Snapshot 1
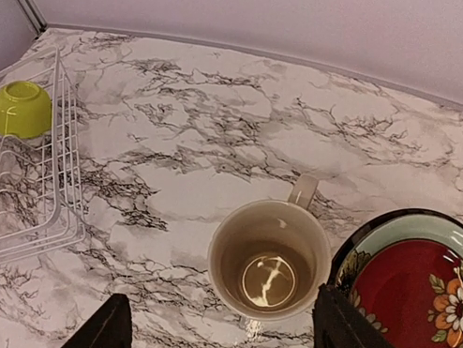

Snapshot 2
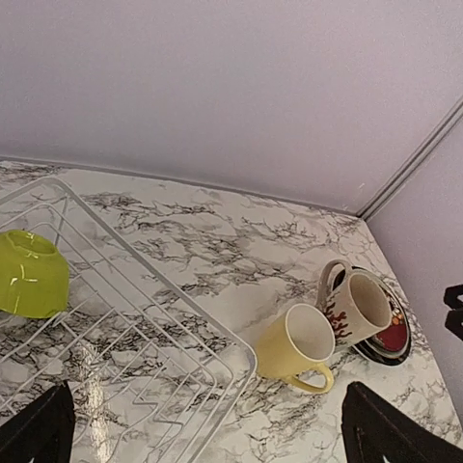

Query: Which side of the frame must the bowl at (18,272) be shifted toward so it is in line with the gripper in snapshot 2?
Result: right
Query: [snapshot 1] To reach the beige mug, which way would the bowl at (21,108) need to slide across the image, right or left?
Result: right
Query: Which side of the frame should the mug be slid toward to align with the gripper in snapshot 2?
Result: left
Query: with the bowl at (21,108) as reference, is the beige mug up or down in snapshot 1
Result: down
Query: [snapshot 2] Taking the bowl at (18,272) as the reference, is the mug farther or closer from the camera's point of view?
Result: farther
